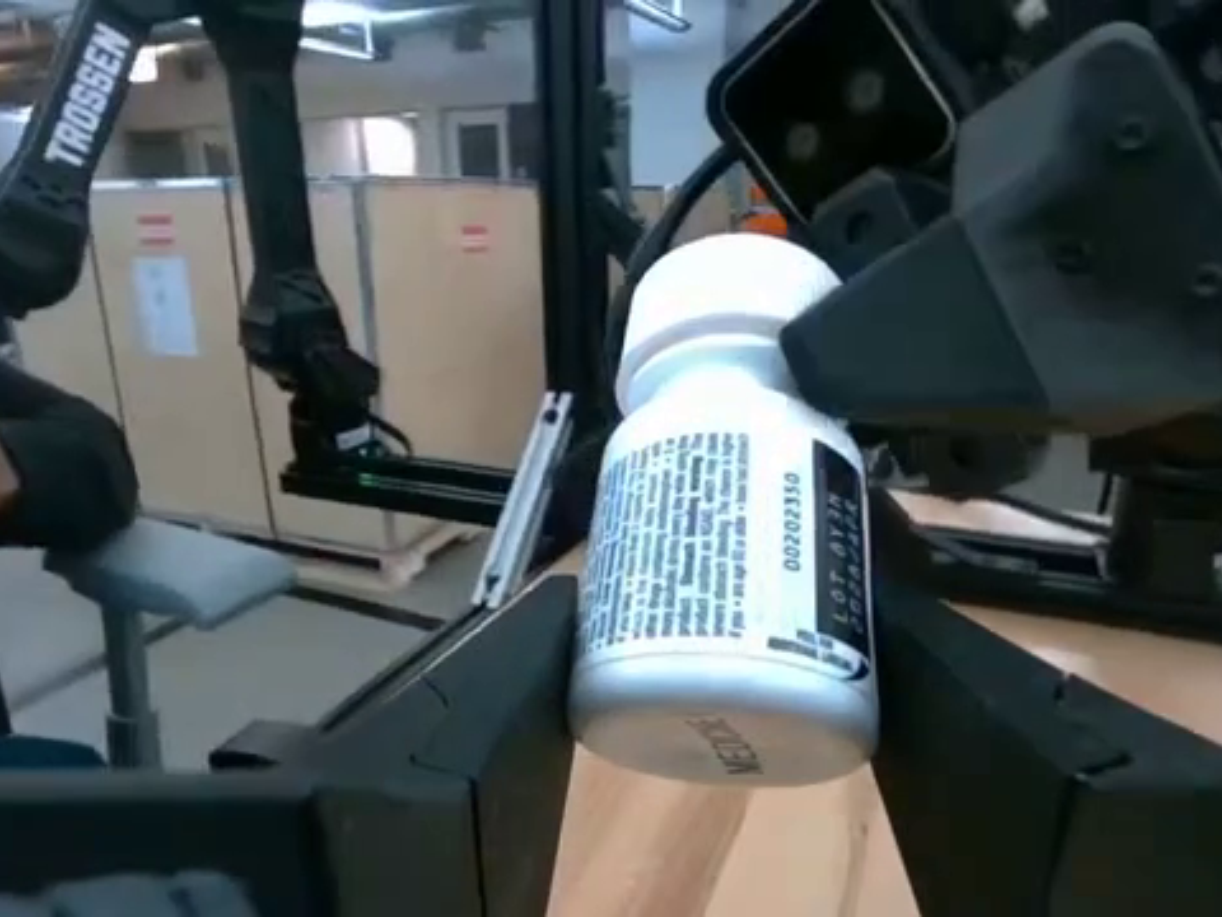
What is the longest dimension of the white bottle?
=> roughly 2.9 inches
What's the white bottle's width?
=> roughly 1.3 inches
